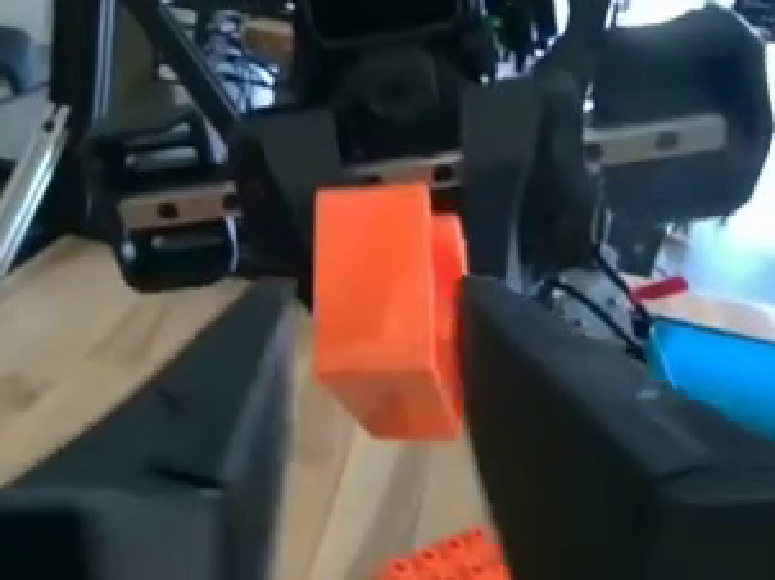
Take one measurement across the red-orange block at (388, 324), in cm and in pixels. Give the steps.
True size ≈ 4.1 cm
Edge pixels: (388, 186), (388, 437)
Apparent size = 437 − 186 = 251 px
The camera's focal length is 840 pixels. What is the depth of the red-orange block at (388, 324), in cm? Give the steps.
Distance = focal length × true size / apparent size = 840 × 4.1 / 251 = 13.7 cm
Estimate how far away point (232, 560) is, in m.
0.059
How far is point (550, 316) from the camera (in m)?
0.093
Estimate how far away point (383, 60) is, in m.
0.237
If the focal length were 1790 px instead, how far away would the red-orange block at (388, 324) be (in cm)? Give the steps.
Distance = focal length × true size / apparent size = 1790 × 4.1 / 251 = 29.2 cm
